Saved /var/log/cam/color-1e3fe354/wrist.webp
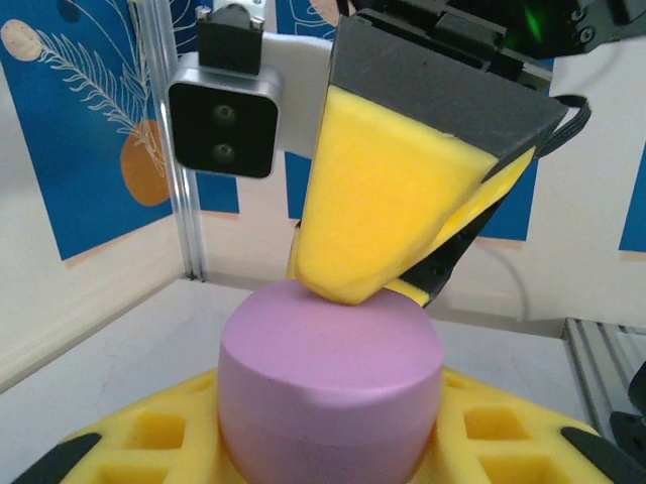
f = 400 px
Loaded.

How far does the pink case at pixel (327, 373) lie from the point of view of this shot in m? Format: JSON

{"answer_m": 0.058}

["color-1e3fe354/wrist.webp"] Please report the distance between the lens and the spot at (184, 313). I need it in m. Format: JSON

{"answer_m": 0.703}

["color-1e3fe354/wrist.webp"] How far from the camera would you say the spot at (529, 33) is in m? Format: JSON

{"answer_m": 0.187}

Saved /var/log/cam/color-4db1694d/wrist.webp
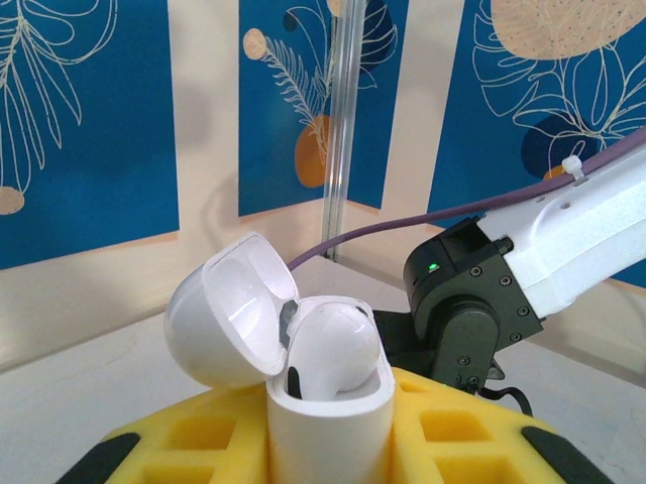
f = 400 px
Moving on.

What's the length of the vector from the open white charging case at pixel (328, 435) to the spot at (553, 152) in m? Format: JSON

{"answer_m": 0.722}

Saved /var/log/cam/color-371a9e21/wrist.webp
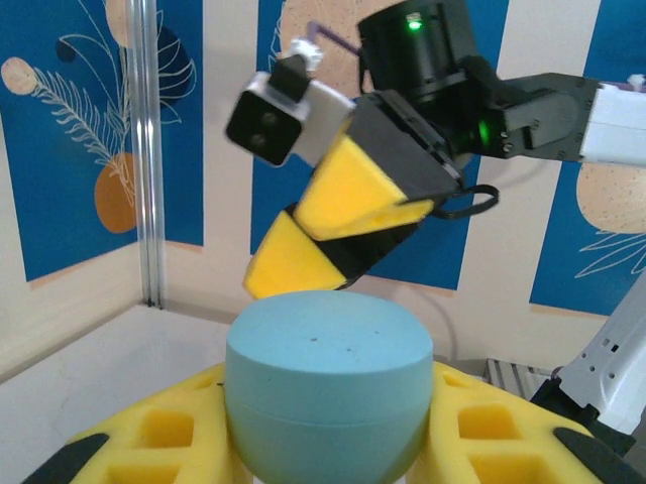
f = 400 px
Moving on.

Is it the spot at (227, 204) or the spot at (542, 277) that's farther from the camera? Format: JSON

{"answer": "spot at (227, 204)"}

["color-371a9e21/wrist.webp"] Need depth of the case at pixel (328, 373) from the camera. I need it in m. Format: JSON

{"answer_m": 0.066}

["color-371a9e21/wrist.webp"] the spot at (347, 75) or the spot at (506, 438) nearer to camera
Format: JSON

{"answer": "spot at (506, 438)"}

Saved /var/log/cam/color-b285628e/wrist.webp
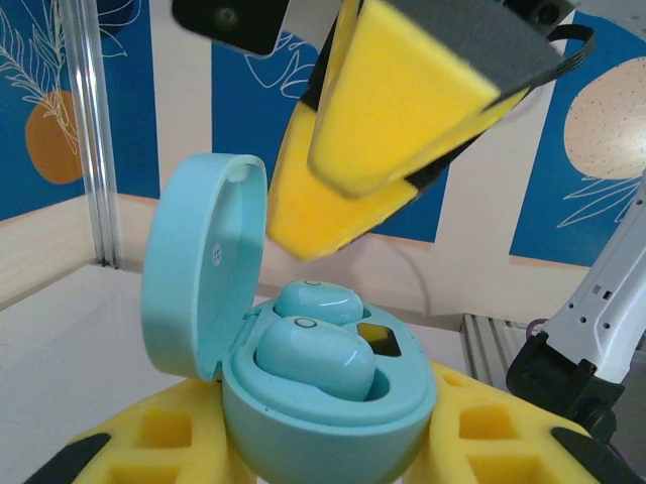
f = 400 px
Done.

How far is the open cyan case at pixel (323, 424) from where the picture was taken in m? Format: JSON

{"answer_m": 0.058}

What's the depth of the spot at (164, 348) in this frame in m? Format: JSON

{"answer_m": 0.062}

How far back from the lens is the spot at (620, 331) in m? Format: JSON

{"answer_m": 0.335}

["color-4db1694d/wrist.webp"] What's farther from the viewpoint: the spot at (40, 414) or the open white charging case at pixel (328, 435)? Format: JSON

{"answer": "spot at (40, 414)"}

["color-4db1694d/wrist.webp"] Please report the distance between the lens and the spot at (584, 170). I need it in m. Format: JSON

{"answer_m": 0.227}

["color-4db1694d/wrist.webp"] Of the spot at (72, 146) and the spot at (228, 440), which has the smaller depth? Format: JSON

{"answer": "spot at (228, 440)"}

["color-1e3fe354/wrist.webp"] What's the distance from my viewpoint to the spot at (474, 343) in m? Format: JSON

{"answer_m": 0.587}

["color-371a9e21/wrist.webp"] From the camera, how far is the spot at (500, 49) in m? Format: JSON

{"answer_m": 0.623}

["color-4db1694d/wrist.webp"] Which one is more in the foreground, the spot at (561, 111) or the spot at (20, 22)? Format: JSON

{"answer": "spot at (20, 22)"}

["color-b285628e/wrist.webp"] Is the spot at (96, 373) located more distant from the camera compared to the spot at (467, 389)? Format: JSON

{"answer": true}

